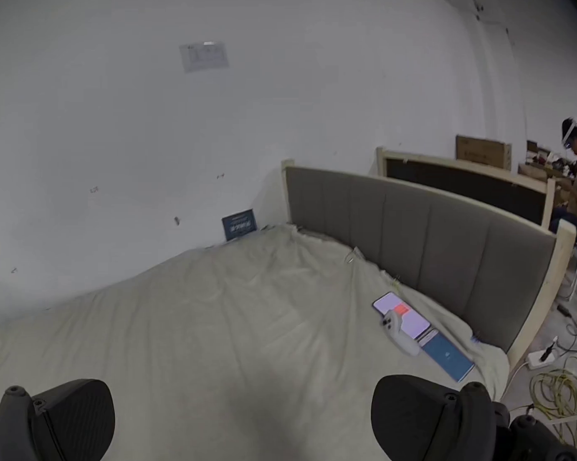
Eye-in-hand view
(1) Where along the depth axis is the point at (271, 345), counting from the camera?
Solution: Estimated at 0.545 m.
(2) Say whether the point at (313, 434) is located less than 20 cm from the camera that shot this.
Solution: no
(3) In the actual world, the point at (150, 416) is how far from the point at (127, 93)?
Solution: 1.228 m or so.
